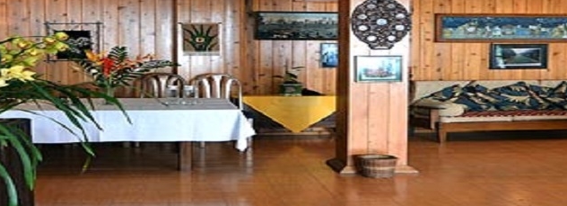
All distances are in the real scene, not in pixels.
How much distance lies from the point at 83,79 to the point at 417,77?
4.71 m

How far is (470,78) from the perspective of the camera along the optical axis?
893cm

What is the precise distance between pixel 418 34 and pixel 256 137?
2783 millimetres

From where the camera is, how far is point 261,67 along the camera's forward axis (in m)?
8.45

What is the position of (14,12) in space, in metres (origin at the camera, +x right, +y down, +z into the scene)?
(-3.70, -1.24, 7.75)

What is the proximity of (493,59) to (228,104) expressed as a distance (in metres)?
4.83

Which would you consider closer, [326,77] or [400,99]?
[400,99]

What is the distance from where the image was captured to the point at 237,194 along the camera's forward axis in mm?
4824

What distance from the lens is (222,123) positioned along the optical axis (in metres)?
5.28

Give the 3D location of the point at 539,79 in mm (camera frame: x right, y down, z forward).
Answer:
(3596, -352, 9036)

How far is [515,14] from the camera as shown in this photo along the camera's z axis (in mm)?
8850

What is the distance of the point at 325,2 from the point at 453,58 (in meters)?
1.99

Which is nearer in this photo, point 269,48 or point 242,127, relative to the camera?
point 242,127

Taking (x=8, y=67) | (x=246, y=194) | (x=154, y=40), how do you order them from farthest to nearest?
(x=154, y=40) > (x=246, y=194) > (x=8, y=67)

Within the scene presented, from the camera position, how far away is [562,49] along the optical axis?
29.9 ft

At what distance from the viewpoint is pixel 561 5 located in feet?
29.5

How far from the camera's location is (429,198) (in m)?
4.92

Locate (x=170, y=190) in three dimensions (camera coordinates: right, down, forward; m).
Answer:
(-0.95, 0.72, 4.91)

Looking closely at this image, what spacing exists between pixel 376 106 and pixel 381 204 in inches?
49.7

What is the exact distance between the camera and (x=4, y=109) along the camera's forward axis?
2129 millimetres

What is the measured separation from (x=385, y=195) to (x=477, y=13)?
15.5 ft

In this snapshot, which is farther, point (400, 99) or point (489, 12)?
point (489, 12)

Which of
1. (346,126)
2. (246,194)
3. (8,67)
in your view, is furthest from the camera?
(346,126)
